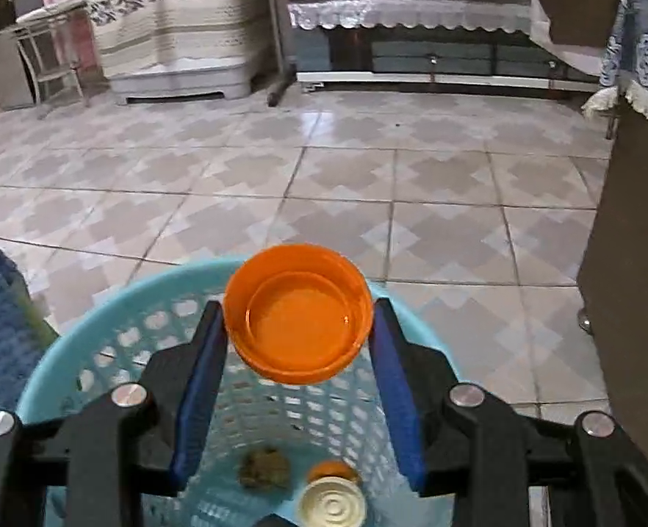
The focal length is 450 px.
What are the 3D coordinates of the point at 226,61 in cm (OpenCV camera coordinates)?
(-41.3, -85.4, 175.9)

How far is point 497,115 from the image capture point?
160.5cm

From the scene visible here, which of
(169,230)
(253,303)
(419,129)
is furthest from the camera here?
(419,129)

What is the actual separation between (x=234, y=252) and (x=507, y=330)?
660 mm

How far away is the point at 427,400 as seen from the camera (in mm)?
83

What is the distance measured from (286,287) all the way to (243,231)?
1.060m

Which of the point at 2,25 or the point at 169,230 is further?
the point at 2,25

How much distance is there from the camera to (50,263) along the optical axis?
3.583 ft

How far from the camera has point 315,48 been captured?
176.6 centimetres

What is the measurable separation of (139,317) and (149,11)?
5.977 ft

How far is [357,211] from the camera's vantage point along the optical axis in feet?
3.915

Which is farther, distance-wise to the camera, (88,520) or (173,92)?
(173,92)

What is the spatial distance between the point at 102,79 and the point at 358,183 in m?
1.802

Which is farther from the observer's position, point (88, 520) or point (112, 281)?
point (112, 281)

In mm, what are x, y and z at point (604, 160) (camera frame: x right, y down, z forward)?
(964, -309, 1303)

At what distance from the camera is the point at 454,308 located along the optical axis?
0.918 metres

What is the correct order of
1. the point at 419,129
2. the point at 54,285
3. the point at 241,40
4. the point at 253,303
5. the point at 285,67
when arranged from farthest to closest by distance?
the point at 285,67 → the point at 241,40 → the point at 419,129 → the point at 54,285 → the point at 253,303

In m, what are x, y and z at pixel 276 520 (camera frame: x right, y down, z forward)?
(-0.036, 0.222, 0.341)

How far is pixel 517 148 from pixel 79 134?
1.812 meters

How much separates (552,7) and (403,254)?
3.438ft

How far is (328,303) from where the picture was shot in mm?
125

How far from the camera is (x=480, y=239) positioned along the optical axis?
1071 millimetres

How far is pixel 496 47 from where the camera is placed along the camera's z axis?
5.336 ft
